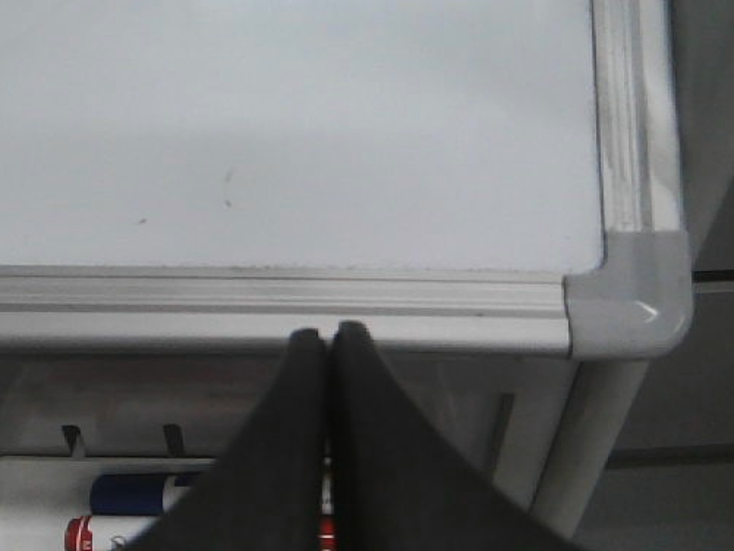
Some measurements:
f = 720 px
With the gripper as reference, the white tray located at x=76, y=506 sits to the left.
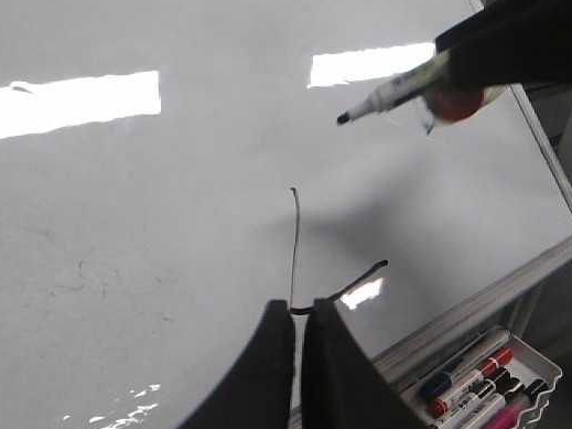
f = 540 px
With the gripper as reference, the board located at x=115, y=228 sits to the left.
